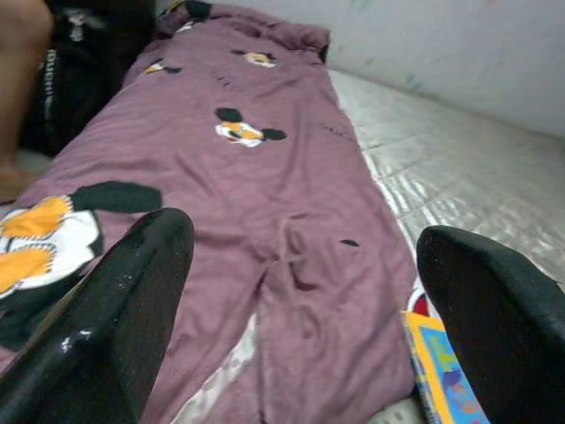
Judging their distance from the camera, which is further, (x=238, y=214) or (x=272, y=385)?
(x=238, y=214)

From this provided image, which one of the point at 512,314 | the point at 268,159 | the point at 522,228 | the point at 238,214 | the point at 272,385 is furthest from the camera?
the point at 522,228

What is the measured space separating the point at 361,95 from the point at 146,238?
3.960ft

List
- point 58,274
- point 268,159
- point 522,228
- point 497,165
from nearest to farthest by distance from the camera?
point 58,274 < point 268,159 < point 522,228 < point 497,165

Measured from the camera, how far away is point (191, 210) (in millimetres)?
420

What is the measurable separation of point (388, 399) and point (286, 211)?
253 mm

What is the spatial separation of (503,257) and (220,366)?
0.686 feet

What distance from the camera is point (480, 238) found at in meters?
0.085

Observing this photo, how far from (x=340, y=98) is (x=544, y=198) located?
0.605 metres

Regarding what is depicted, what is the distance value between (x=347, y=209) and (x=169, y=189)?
24.8 cm

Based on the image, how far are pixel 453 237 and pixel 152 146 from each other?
1.655 feet

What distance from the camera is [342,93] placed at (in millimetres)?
1131

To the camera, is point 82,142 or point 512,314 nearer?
point 512,314

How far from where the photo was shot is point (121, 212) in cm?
38.9

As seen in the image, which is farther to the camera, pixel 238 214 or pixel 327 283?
pixel 238 214

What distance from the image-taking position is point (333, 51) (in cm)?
134.4

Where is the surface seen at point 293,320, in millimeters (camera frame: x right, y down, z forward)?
(7, 85, 281)

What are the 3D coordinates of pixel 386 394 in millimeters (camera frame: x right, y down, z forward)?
(87, 156, 306)

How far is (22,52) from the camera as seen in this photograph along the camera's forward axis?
2.489ft

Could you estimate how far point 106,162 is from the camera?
18.25 inches

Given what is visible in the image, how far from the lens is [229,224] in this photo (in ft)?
1.378

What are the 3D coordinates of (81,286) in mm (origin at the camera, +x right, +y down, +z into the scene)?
(-36, 13, 63)

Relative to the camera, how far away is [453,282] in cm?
8.4
